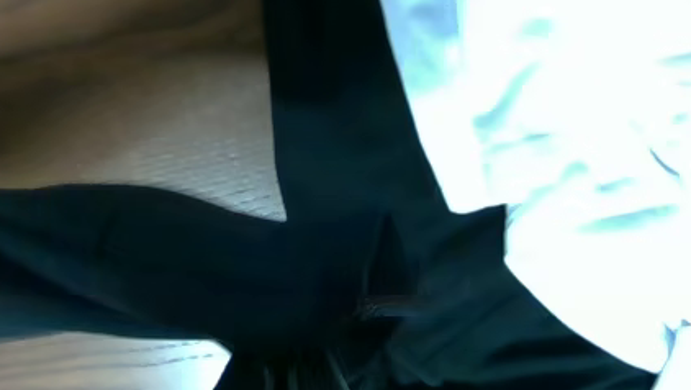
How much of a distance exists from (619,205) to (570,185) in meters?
0.026

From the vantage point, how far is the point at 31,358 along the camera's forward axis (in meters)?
0.304

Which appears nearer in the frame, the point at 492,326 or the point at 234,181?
the point at 234,181

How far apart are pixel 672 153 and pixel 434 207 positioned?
0.356 feet

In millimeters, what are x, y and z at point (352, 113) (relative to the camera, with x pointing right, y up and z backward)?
(3, 39, -257)

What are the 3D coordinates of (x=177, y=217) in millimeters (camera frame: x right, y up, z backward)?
(-89, -12, -275)

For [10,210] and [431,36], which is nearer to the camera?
[431,36]

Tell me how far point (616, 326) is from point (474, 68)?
6.09 inches

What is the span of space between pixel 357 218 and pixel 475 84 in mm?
87

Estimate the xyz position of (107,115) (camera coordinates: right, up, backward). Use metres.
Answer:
(-0.125, 0.042, -0.265)

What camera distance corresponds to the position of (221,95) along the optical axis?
263mm

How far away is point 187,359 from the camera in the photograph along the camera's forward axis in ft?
0.999

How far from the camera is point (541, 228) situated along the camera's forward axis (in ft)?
0.872

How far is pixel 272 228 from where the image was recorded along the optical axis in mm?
278

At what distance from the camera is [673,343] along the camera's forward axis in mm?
290

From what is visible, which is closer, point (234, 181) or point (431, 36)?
point (431, 36)

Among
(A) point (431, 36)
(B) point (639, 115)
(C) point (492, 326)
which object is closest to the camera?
(A) point (431, 36)

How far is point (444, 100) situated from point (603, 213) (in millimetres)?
93

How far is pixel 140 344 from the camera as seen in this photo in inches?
11.90

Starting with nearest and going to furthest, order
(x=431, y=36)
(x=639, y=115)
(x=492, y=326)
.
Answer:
(x=431, y=36), (x=639, y=115), (x=492, y=326)

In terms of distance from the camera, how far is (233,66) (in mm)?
259

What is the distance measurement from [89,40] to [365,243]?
0.576 feet

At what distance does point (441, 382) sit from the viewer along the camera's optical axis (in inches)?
11.97
